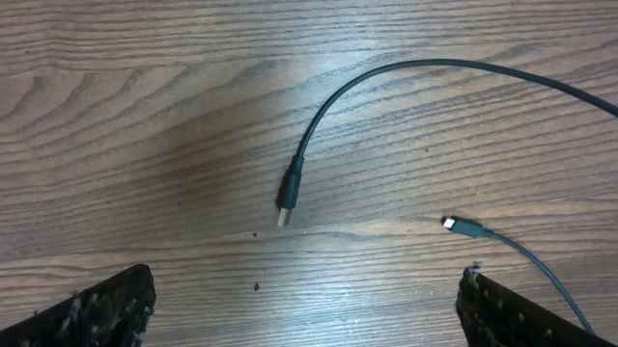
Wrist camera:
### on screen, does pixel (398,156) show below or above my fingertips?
above

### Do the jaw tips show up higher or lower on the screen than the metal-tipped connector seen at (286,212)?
lower

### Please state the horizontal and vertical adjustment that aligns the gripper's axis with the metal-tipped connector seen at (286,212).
left: 0.017 metres; down: 0.054 metres

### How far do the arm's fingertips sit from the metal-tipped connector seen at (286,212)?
roughly 0.135 metres

